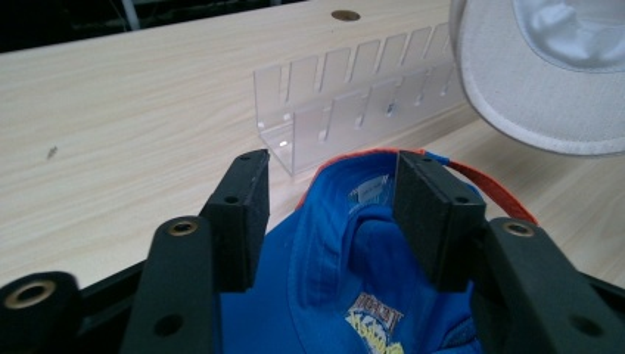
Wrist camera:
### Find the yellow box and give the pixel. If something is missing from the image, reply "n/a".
n/a

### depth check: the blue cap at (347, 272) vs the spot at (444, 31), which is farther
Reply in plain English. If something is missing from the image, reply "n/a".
The farther one is the spot at (444, 31).

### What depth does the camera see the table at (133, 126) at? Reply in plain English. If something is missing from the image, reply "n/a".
Roughly 31.3 centimetres.

